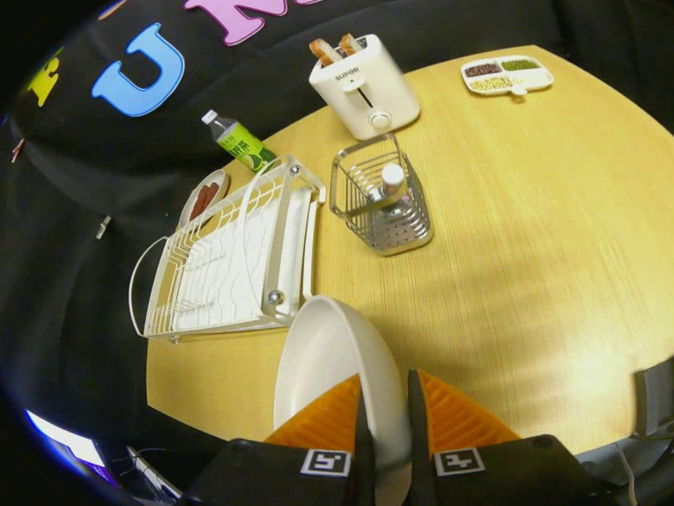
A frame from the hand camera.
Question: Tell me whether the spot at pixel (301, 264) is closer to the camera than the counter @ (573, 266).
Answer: No

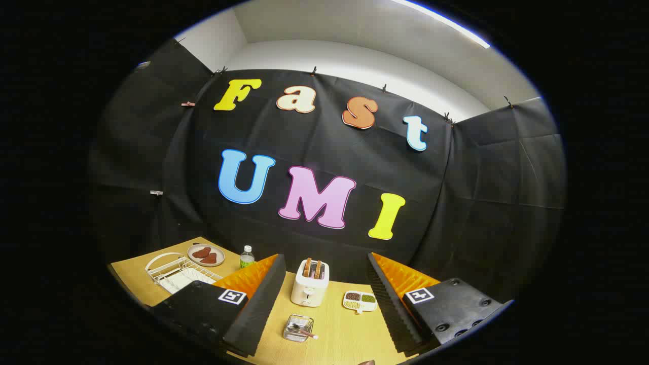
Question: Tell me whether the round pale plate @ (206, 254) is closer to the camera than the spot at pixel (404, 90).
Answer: Yes

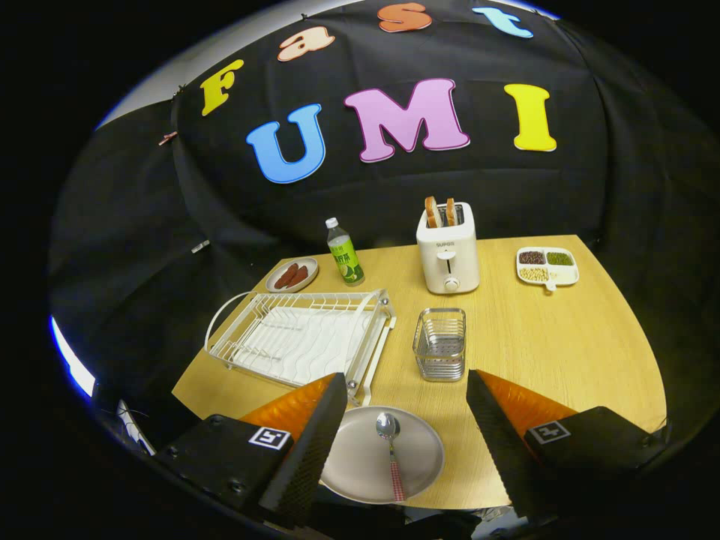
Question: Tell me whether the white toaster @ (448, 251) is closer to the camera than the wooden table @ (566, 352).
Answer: No

